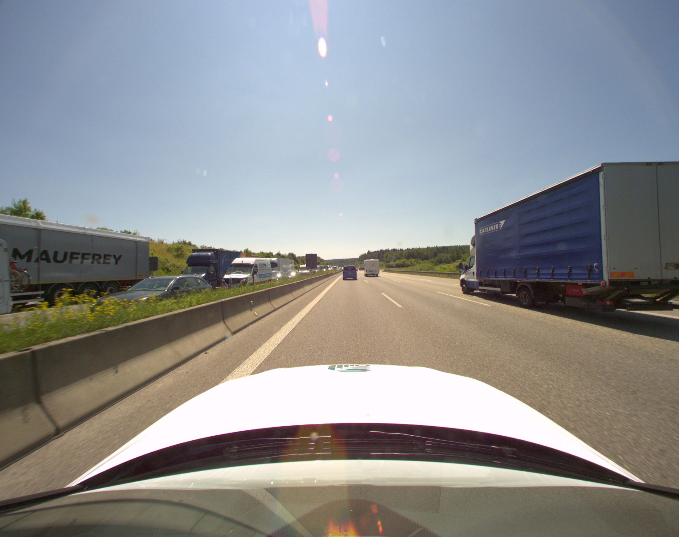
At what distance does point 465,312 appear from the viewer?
26.7ft

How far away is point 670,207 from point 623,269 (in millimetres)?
1431

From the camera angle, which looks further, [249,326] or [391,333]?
[249,326]

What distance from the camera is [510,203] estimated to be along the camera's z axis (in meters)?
9.69

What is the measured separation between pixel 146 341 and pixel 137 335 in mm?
217

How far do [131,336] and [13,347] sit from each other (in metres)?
1.16

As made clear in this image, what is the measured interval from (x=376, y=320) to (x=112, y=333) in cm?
553

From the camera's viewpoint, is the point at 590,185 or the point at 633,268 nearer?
the point at 633,268

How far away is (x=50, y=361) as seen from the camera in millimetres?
2593

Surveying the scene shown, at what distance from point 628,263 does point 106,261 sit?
2215 centimetres

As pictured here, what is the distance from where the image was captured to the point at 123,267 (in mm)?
16343

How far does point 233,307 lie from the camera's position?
21.7 ft

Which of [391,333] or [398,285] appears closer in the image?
[391,333]

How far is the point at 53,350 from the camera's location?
2614 millimetres

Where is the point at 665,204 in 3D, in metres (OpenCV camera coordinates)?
(6.79, -1.31, 5.18)

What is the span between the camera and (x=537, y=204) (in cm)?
831

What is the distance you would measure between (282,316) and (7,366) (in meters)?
5.83

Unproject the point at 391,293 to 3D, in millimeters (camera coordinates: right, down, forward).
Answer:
(2950, 1408, 14498)

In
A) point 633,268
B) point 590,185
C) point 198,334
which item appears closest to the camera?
point 198,334

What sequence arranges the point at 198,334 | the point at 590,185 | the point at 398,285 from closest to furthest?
the point at 198,334
the point at 590,185
the point at 398,285

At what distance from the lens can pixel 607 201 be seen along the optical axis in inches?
238

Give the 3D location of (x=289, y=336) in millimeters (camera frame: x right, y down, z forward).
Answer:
(-1129, 1511, 5797)

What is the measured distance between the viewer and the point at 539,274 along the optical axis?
822cm
